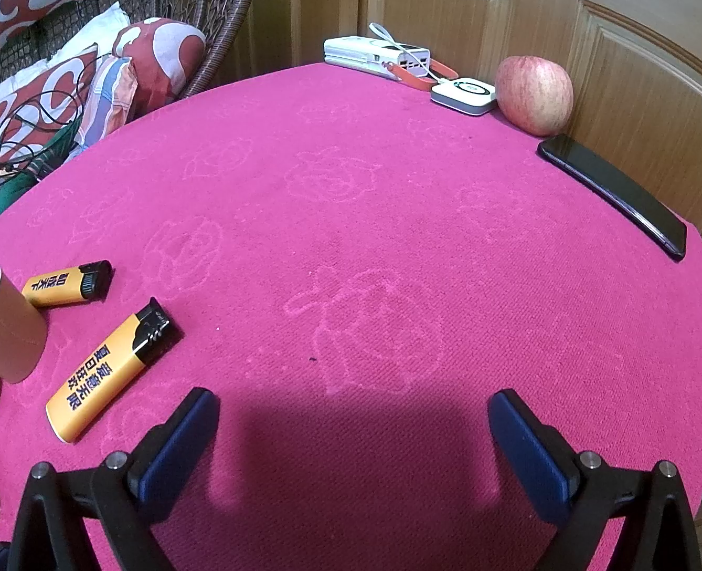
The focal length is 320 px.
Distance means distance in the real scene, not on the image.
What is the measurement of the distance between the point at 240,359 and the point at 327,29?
0.54 meters

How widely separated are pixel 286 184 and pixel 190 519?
0.18 m

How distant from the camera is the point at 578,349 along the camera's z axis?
12.2cm

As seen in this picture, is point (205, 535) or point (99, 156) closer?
point (205, 535)

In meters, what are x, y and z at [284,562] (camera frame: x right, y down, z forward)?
(-0.022, 0.089, 0.074)

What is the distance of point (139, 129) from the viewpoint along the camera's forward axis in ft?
0.92

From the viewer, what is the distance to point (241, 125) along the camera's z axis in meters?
0.26

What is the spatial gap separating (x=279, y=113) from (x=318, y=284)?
215 millimetres

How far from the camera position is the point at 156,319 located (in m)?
0.12

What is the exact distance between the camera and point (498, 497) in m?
0.09

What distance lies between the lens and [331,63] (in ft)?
1.31

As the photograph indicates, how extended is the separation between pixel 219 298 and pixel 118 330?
0.165 feet

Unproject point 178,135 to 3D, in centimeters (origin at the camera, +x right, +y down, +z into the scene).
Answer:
(-16.7, -14.7, 25.8)

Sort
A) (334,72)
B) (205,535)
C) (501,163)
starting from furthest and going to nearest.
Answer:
(334,72)
(501,163)
(205,535)

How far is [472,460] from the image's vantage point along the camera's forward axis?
0.10m

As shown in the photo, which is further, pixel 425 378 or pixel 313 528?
pixel 425 378

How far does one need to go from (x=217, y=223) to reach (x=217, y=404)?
10.7 centimetres

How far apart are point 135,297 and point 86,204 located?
0.14 metres

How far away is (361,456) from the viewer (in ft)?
0.33

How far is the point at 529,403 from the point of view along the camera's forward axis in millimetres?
108

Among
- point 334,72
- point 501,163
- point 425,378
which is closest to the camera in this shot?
point 425,378

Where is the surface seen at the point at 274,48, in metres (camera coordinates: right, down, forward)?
(-0.162, -0.500, 0.534)

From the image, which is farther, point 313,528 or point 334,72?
point 334,72
